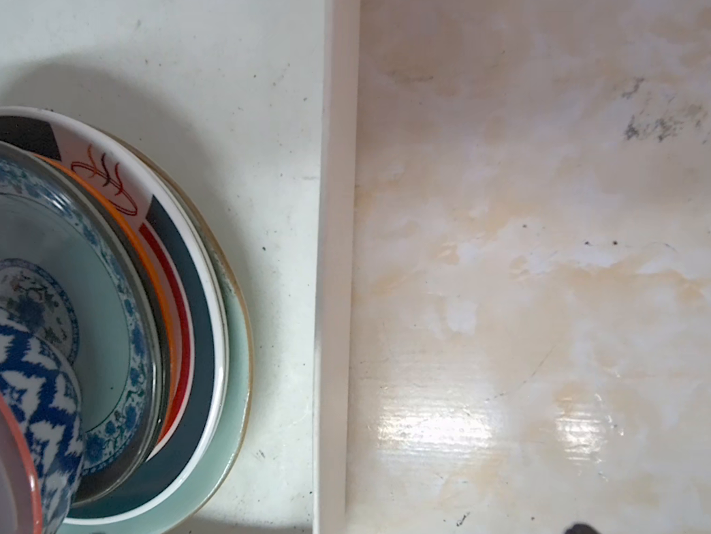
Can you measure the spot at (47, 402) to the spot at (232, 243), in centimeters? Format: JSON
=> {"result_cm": 9.6}
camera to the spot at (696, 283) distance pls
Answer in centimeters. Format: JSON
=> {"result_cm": 18.2}
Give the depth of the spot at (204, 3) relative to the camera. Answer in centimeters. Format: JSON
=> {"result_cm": 20.2}
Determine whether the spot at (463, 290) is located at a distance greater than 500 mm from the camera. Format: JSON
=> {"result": false}
